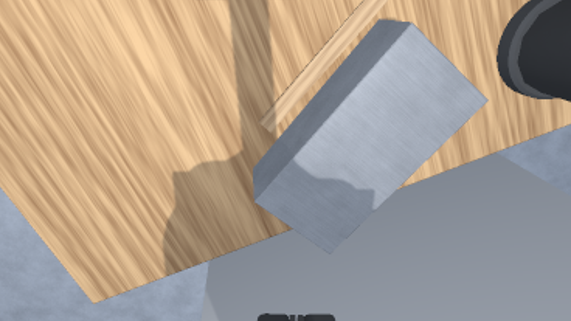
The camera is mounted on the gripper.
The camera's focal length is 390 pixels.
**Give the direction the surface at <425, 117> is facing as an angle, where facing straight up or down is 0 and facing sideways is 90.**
0°

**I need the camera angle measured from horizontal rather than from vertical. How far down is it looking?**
68°

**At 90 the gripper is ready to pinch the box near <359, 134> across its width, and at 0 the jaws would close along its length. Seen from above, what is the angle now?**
51°

